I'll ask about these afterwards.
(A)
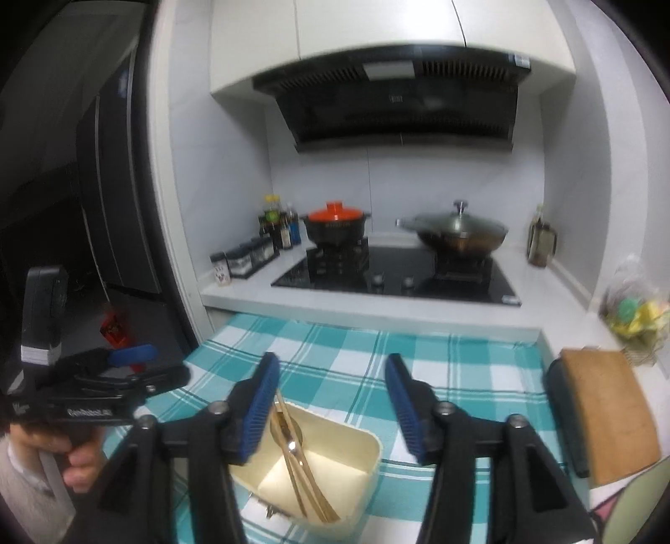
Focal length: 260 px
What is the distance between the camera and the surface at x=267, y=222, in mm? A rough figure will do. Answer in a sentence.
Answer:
Seen from the camera, the surface at x=267, y=222 lies at a depth of 1076 mm.
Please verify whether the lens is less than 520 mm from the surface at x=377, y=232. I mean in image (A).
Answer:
no
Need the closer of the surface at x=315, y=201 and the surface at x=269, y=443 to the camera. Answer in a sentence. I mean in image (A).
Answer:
Of the surface at x=315, y=201 and the surface at x=269, y=443, the camera is closer to the surface at x=269, y=443.
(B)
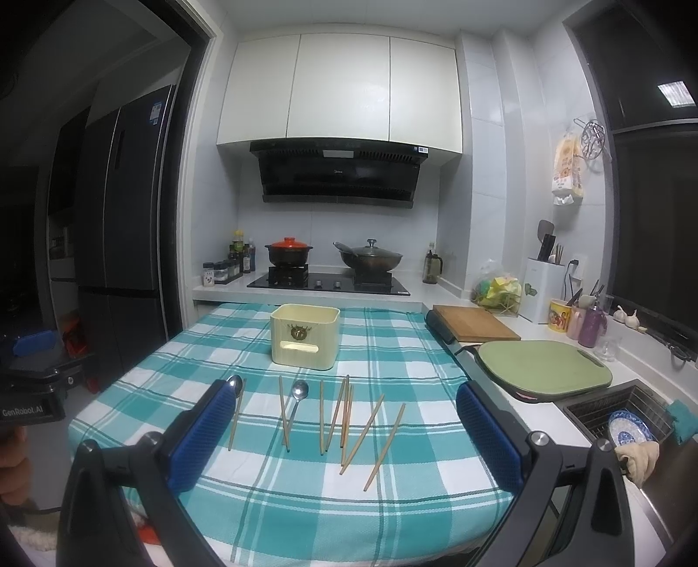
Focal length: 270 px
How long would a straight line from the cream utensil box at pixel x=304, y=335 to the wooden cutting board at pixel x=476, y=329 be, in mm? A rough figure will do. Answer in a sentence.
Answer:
The cream utensil box at pixel x=304, y=335 and the wooden cutting board at pixel x=476, y=329 are 490 mm apart.
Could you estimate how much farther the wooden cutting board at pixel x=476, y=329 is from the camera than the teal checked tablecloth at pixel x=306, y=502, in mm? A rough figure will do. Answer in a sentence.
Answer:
Relative to the camera, the wooden cutting board at pixel x=476, y=329 is deeper than the teal checked tablecloth at pixel x=306, y=502 by 441 mm.
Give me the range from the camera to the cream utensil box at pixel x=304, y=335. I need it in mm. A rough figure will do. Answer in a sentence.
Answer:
The picture puts the cream utensil box at pixel x=304, y=335 at a depth of 617 mm.
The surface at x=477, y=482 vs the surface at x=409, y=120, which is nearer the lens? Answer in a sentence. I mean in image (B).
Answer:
Looking at the surface at x=477, y=482 and the surface at x=409, y=120, the camera sits closer to the surface at x=477, y=482.
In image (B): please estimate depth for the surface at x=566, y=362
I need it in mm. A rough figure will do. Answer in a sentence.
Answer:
Relative to the camera, the surface at x=566, y=362 sits at a depth of 508 mm.
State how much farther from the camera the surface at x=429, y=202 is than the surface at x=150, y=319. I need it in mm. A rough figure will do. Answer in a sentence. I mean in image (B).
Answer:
The depth gap between the surface at x=150, y=319 and the farther surface at x=429, y=202 is 458 mm.
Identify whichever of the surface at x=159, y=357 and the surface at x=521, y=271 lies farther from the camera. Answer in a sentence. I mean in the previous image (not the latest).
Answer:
Measured from the camera, the farther of the surface at x=159, y=357 and the surface at x=521, y=271 is the surface at x=159, y=357.
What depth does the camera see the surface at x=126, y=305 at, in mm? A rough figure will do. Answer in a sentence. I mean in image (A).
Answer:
The estimated depth of the surface at x=126, y=305 from the camera is 1052 mm.
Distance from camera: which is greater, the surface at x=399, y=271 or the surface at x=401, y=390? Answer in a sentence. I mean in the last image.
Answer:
Measured from the camera, the farther of the surface at x=399, y=271 and the surface at x=401, y=390 is the surface at x=399, y=271.
